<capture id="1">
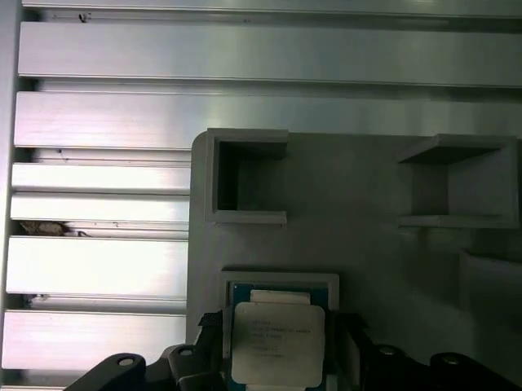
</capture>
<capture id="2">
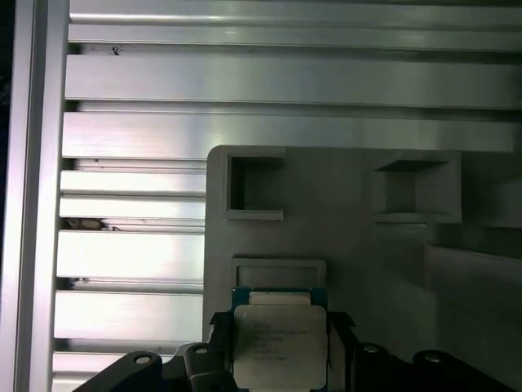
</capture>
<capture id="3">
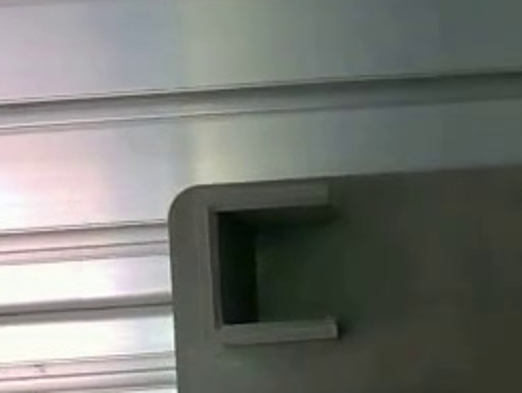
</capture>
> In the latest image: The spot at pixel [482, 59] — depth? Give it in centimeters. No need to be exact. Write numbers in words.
twenty-five centimetres
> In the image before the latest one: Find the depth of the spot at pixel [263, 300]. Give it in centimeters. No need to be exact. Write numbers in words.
fourteen centimetres
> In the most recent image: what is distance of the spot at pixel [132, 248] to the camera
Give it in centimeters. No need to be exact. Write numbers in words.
twenty-five centimetres
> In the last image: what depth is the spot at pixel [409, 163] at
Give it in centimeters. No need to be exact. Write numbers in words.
twenty-four centimetres
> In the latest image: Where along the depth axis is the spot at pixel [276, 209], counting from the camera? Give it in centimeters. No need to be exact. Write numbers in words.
twenty-one centimetres
